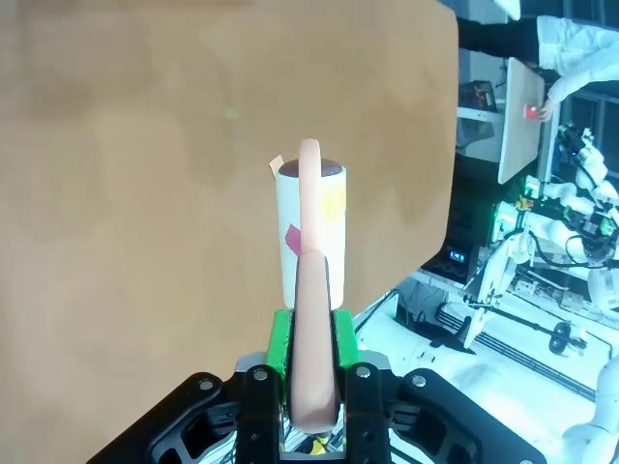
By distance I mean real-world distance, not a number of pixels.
> What is the direct line distance between the spot at pixel [289, 315] and the spot at pixel [469, 219]?
Roughly 1.723 metres
> What is the direct line distance between the spot at pixel [70, 30] and the spot at pixel [200, 332]?
Roughly 0.340 metres
> What is the direct line distance between the spot at pixel [45, 423] and the spot at pixel [468, 228]?
Roughly 1.807 metres
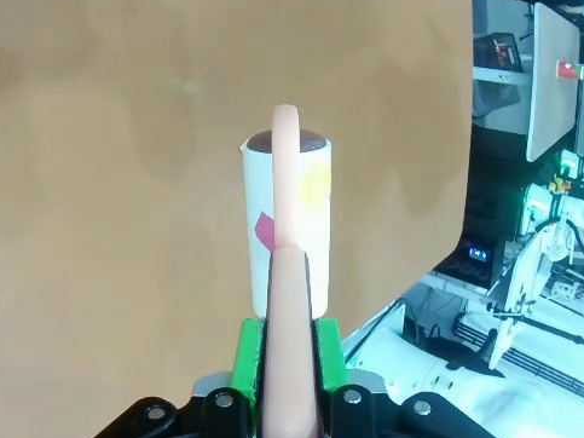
> What is the direct line distance between the spot at pixel [381, 321] and the spot at pixel [302, 387]?
Roughly 0.801 metres
> What is the direct line distance between the spot at pixel [526, 357] and the spot at pixel [345, 255]?
Roughly 3.407 metres
> What is the direct line distance between the spot at pixel [506, 160] and the spot at pixel [562, 127]?
Roughly 0.494 metres
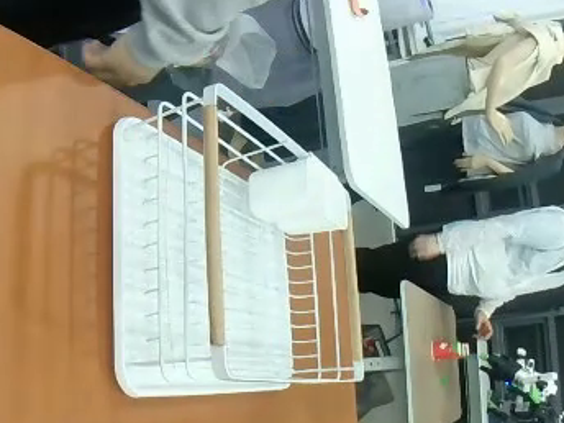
> What is the direct line distance between the spot at pixel [523, 320] and the spot at pixel [151, 250]?
Roughly 4.569 metres
> What is the direct line distance between the spot at pixel [302, 338] and the spot at pixel [156, 364]?
Roughly 0.409 metres
> What is the direct line distance between the spot at pixel [240, 315] and the spot at pixel [502, 312]?
Roughly 4.440 metres
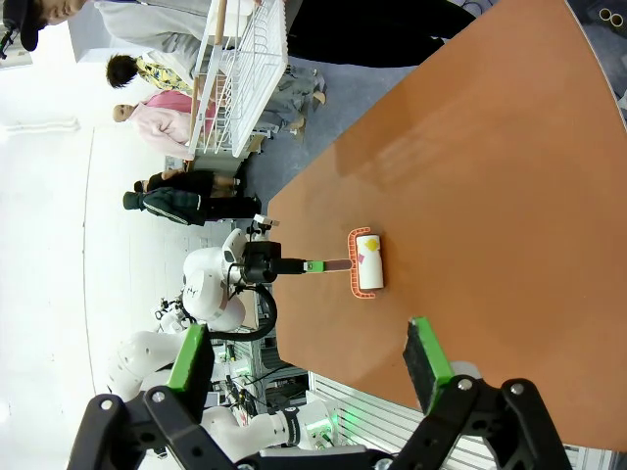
> What is the direct line distance between the spot at pixel [407, 168] and the spot at pixel [116, 189]?
Roughly 3.559 metres
> What is the direct line distance between the spot at pixel [559, 372] and the spot at pixel [327, 276]?
Roughly 0.718 metres
> What is the direct line distance between the spot at pixel [247, 378] and the spot at pixel [484, 41]?
Roughly 2.042 metres
